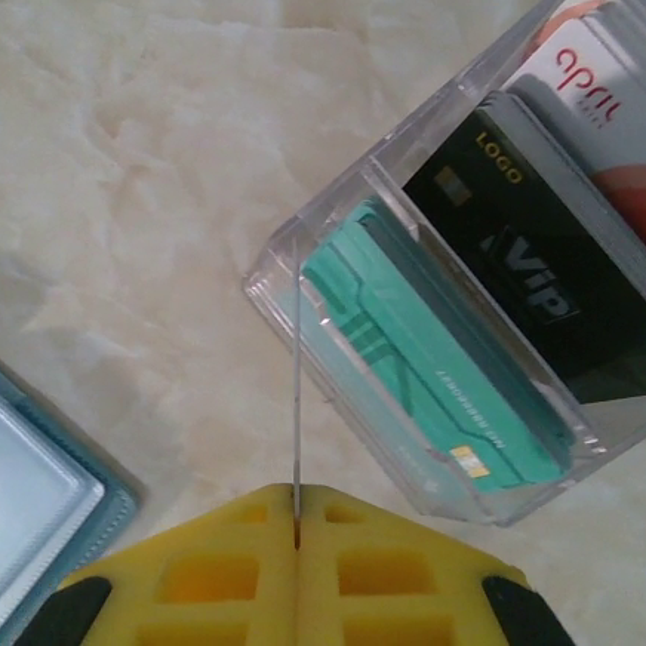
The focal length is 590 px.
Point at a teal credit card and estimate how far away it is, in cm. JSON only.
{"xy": [468, 397], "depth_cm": 15.9}
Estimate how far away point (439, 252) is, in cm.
15.4
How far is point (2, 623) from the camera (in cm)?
20.1
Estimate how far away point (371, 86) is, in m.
0.209
